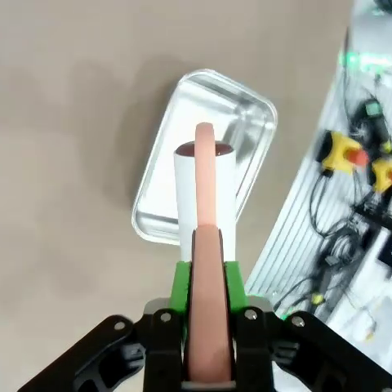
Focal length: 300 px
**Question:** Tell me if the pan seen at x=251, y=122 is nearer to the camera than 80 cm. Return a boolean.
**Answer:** True

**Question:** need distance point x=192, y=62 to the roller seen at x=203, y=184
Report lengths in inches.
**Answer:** Just about 8.2 in.

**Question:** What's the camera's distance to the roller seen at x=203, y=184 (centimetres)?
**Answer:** 16.4 cm from the camera.

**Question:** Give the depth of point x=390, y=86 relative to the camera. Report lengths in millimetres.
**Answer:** That's 637 mm.

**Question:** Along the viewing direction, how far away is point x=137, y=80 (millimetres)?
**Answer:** It's about 299 mm away.

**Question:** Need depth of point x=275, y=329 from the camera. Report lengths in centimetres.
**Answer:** Around 10.3 cm.

